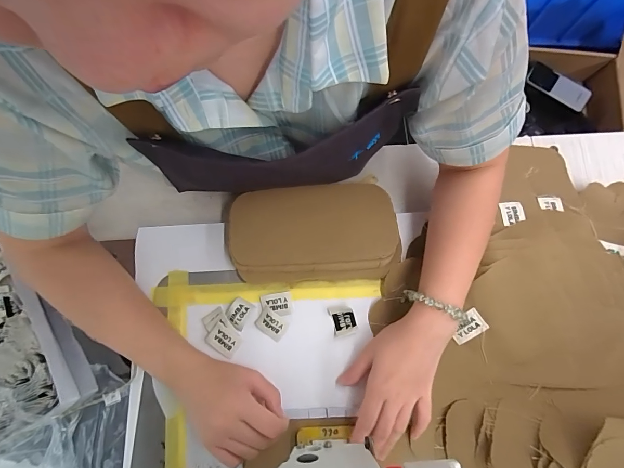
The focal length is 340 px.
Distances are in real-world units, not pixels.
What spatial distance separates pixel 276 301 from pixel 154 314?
137 mm

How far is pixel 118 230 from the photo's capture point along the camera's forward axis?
17.83 inches

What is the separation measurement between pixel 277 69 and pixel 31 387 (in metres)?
0.42

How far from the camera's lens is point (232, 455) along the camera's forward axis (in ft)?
1.10

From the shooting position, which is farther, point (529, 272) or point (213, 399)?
point (529, 272)

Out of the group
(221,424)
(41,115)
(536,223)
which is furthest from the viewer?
(536,223)

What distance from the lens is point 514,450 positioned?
334mm

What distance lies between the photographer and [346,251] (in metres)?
0.40

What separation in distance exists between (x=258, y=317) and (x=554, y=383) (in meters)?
0.32

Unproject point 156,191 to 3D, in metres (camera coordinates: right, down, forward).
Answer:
(-0.212, -0.058, 0.466)

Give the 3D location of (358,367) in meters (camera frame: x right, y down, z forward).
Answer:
(0.052, 0.148, 0.380)

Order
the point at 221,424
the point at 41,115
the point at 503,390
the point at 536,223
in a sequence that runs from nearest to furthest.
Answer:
the point at 41,115
the point at 221,424
the point at 503,390
the point at 536,223

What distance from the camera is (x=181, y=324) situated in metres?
0.41

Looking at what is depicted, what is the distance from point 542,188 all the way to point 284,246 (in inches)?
13.61

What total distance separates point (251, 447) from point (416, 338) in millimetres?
195

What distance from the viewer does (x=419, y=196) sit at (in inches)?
17.81

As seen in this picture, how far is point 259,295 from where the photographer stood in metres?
0.41

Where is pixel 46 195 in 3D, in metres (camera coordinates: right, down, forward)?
(-0.230, -0.034, 0.296)

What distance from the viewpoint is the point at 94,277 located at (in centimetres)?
35.6

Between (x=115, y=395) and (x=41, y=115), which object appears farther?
(x=115, y=395)

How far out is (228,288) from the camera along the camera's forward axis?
1.377 ft

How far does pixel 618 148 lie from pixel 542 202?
0.479ft

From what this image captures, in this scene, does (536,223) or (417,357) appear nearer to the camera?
(417,357)
